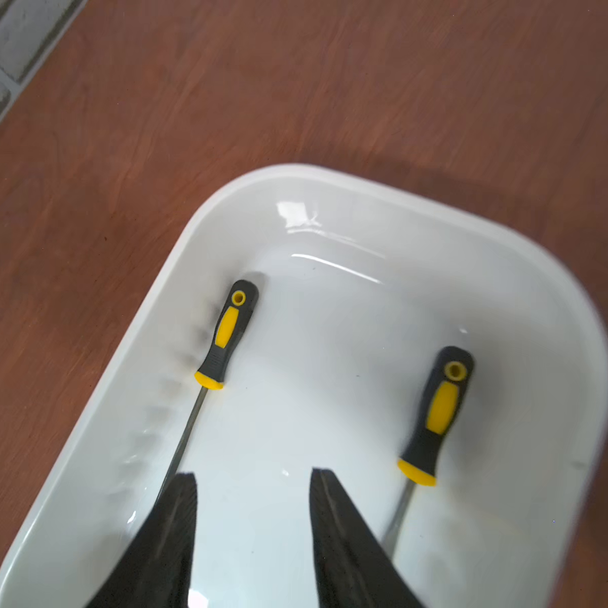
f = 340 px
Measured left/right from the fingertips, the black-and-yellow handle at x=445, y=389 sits 8.1 cm right.
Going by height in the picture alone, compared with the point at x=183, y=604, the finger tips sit higher.
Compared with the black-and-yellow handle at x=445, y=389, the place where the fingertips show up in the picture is lower.
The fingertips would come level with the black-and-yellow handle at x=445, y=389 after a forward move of 5.8 cm.
